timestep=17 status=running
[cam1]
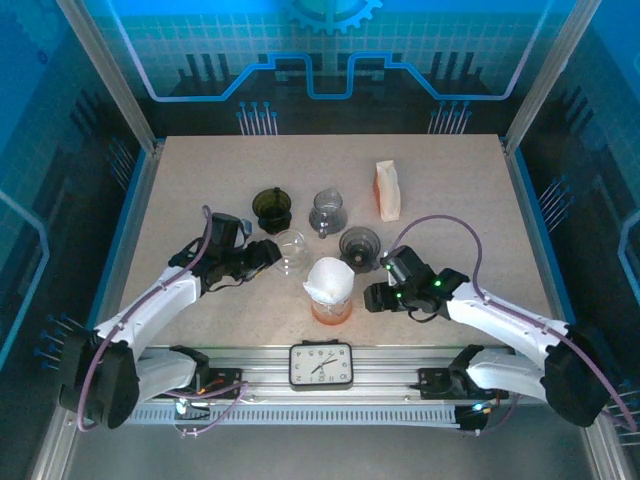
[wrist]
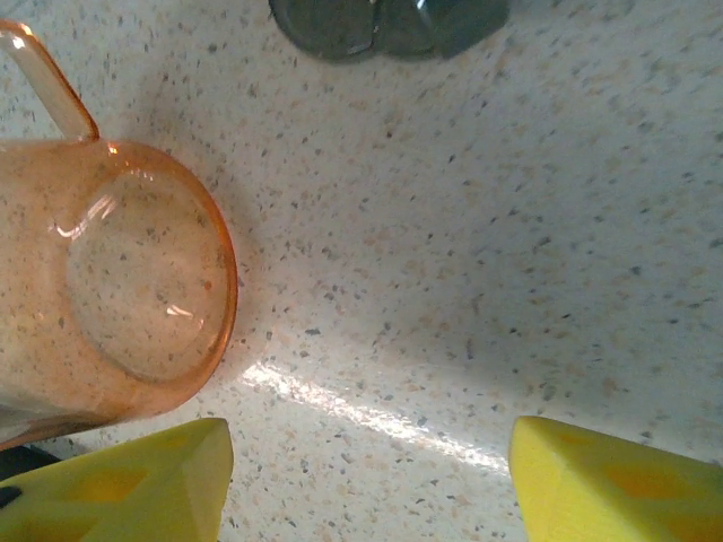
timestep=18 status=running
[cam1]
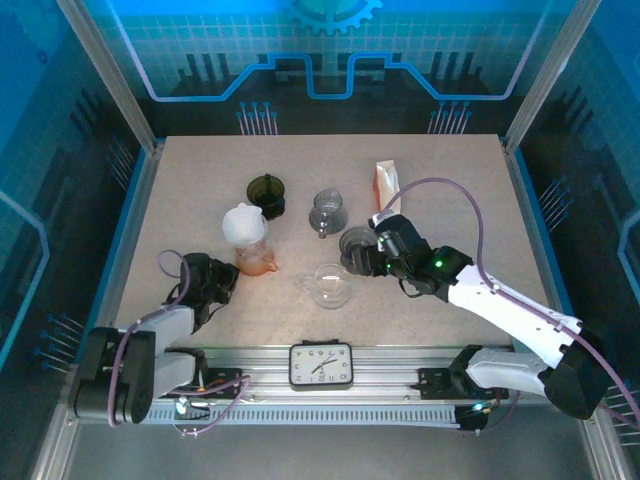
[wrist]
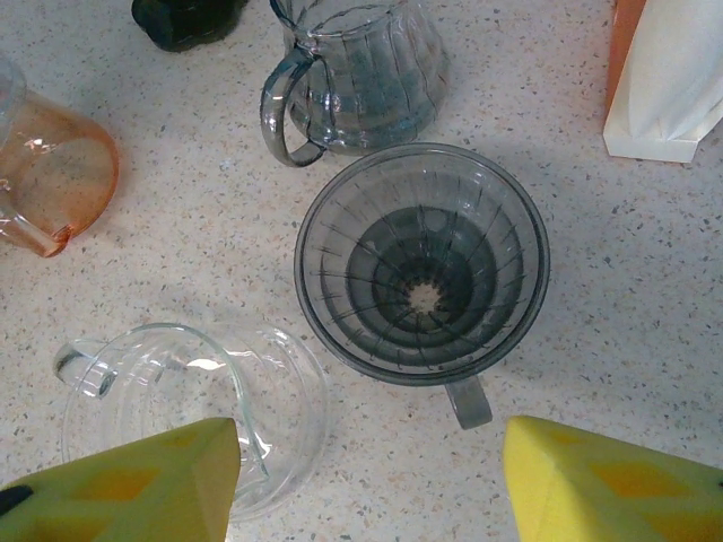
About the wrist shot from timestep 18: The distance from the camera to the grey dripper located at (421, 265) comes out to 25.1 cm.
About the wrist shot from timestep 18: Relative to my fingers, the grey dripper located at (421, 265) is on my right.
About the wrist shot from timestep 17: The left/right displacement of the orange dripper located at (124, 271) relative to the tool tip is 9.5 cm to the left.
